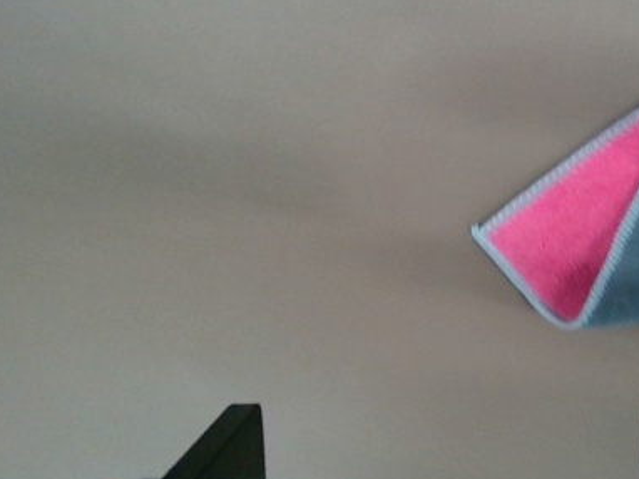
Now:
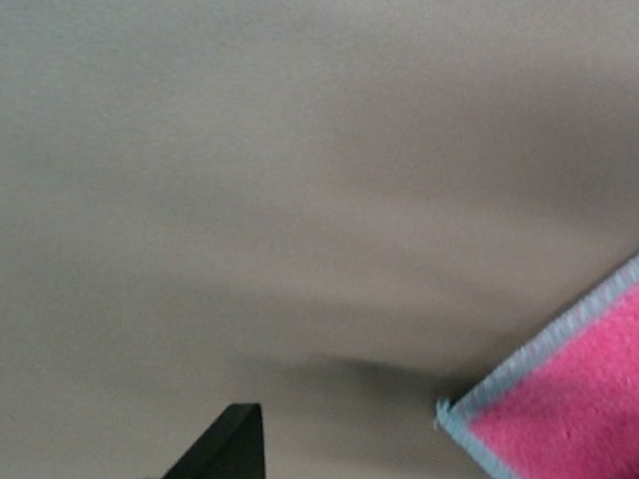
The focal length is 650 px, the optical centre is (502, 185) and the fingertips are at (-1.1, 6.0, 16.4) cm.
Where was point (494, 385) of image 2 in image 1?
[503, 215]
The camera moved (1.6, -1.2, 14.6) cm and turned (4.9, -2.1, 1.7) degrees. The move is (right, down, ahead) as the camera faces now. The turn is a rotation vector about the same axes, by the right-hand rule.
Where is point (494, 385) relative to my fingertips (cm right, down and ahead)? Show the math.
Same point in image 1: (503, 215)
Lens distortion: small
Without the rotation = (503, 215) rotated by (-4.9, 2.1, -1.7) degrees = (529, 271)
Parallax in y = 271 - 385 = -114 px
Pixels from centre = 271 - 185 = 86 px
Depth = (focal length * move down - pixels from centre * move ahead) / parallax = (650 * (-1.2) - 86 * 14.6) / (-114) = (-780 - 1255.6) / (-114) = -2035.6 / (-114) = 17.9 cm
Right of the camera = (x - centre x) * depth / focal length = (494 - 502) * 17.9 / 650 = -0.2 cm
Down from the camera = (y - centre y) * depth / focal length = (385 - 185) * 17.9 / 650 = 5.5 cm
Offset = (right, down, depth) - fingertips = (-0.2, 5.5, 17.9) - (-1.1, 6.0, 16.4) = (0.9, -0.5, 1.5) cm
Between the fingers? no
